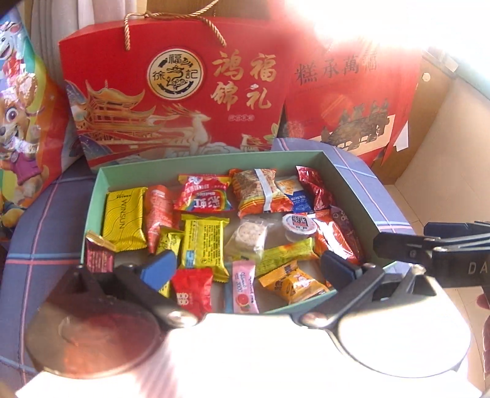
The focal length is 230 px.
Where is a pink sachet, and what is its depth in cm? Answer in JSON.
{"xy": [244, 268], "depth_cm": 26.0}
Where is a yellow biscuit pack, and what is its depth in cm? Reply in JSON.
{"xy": [278, 256], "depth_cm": 26.9}
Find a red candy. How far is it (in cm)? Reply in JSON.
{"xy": [191, 283], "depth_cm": 23.2}
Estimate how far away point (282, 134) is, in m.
0.511
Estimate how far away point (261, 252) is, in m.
0.271
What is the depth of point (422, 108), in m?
0.824
